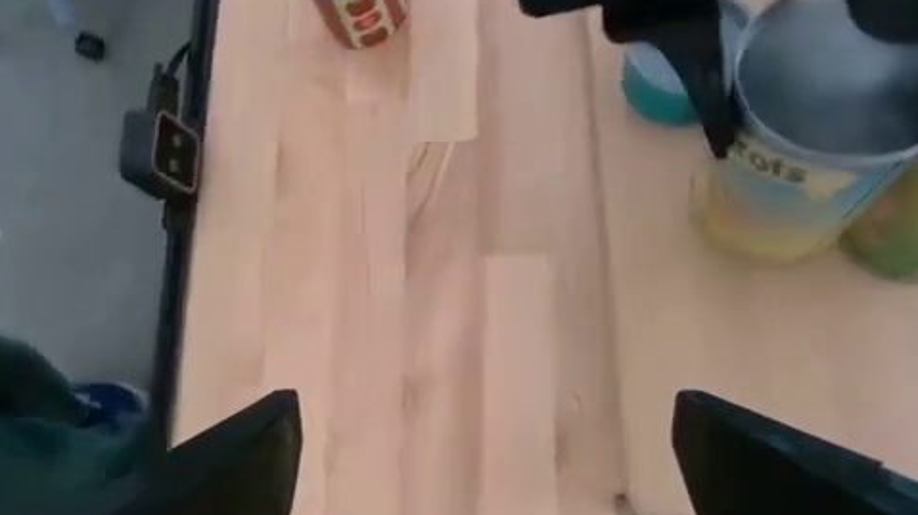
distance, fingertips to the can located at <853, 100>: 0.177 m
